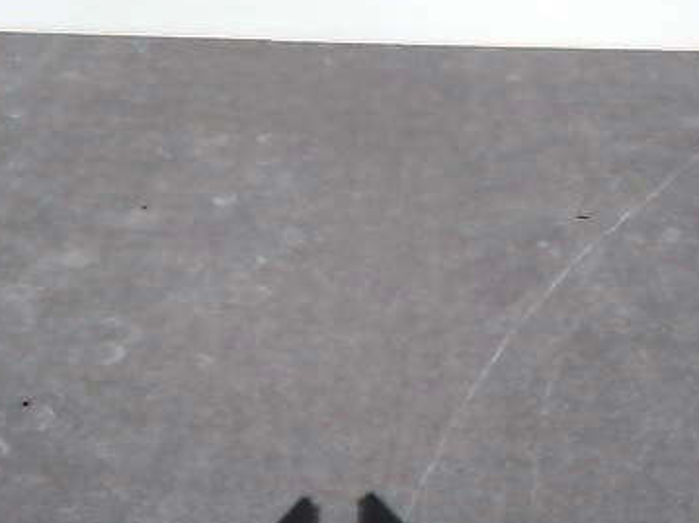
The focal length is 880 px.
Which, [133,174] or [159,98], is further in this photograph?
[159,98]

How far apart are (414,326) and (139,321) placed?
115mm

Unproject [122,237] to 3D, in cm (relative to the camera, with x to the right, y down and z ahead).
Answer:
(-10.9, -1.2, 42.3)

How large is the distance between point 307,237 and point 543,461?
176 mm

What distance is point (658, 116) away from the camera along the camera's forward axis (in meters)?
0.59

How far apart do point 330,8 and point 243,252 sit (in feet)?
1.08

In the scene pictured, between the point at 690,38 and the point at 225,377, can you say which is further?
the point at 690,38

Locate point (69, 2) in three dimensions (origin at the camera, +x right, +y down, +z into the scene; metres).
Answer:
(-0.212, -0.195, 0.677)

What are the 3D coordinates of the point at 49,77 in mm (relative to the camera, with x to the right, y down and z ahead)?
(-205, -126, 609)

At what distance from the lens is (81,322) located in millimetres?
359

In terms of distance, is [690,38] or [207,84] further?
[690,38]

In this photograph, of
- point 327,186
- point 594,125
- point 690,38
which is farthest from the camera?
point 690,38

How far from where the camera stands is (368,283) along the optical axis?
1.294 feet

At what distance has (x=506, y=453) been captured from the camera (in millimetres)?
303

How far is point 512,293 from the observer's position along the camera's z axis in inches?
15.47

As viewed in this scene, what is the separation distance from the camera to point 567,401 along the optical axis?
0.33 m

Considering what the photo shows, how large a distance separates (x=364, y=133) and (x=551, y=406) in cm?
26.7

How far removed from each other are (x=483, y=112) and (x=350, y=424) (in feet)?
1.07

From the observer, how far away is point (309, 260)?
16.19 inches

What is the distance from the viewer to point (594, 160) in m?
0.52

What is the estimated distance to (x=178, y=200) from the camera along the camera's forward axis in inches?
18.03

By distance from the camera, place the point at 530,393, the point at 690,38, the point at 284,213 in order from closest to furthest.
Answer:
the point at 530,393 → the point at 284,213 → the point at 690,38

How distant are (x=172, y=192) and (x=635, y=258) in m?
0.24
